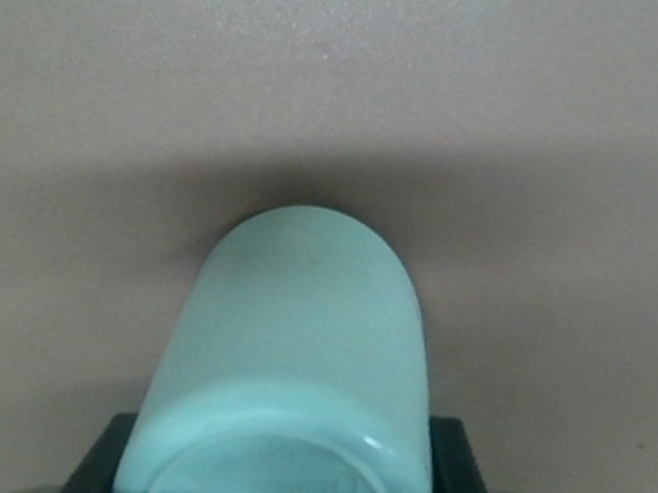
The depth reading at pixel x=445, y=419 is 152 millimeters.
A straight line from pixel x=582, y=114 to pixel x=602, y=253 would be 39 millimeters long.
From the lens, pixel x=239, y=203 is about 191 millimeters away.
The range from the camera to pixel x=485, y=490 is 127 millimeters.
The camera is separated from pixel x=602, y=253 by 190 millimeters.
